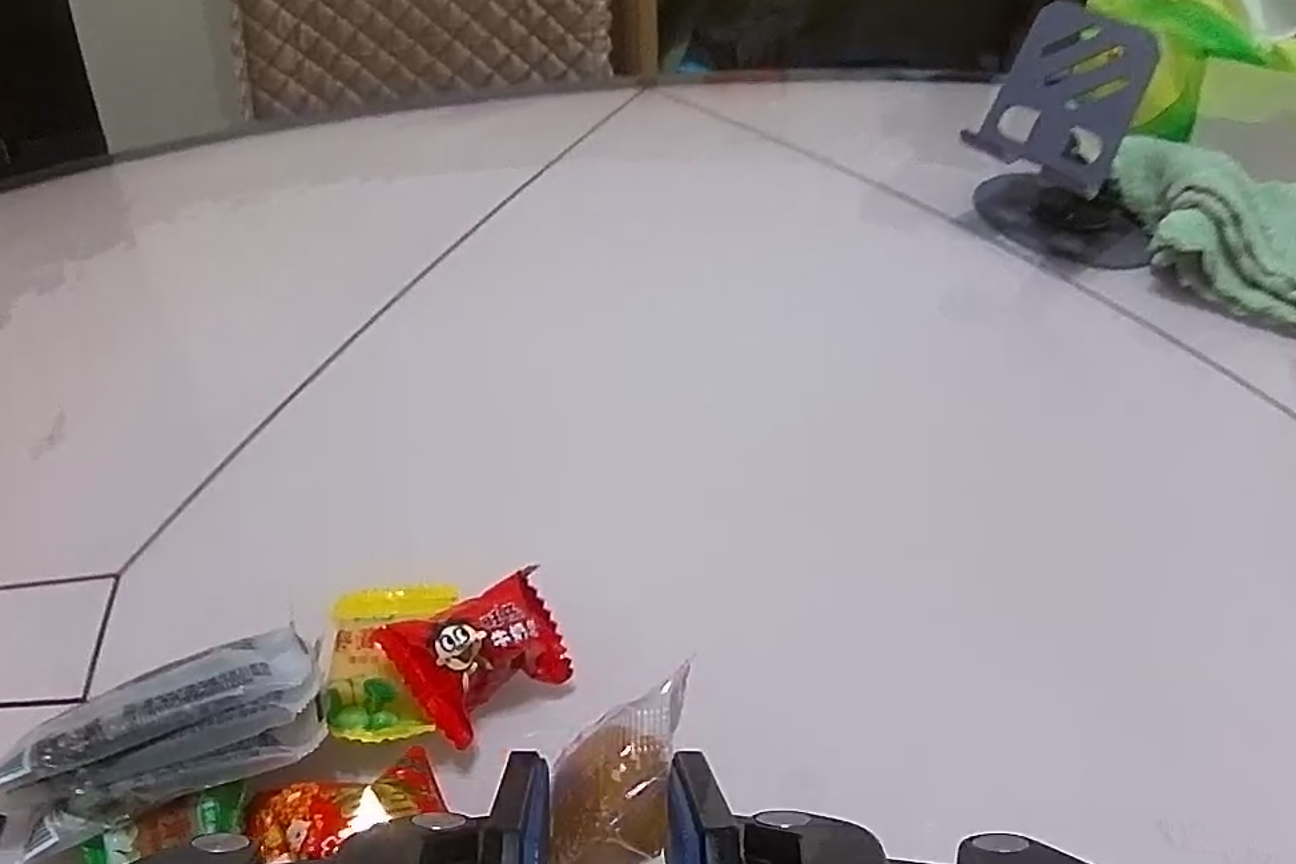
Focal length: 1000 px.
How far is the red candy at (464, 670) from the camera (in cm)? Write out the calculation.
True span ≈ 3.7 cm
Opposite edges: (410, 693), (558, 631)
Span in the image = √((558 − 410)² + (693 − 631)²) = 160 px
Distance = focal length × true span ÷ span in the image = 1000 × 3.7 ÷ 160 = 23.1 cm
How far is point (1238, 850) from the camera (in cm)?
18.4
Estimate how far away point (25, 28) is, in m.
2.348
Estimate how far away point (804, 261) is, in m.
0.363
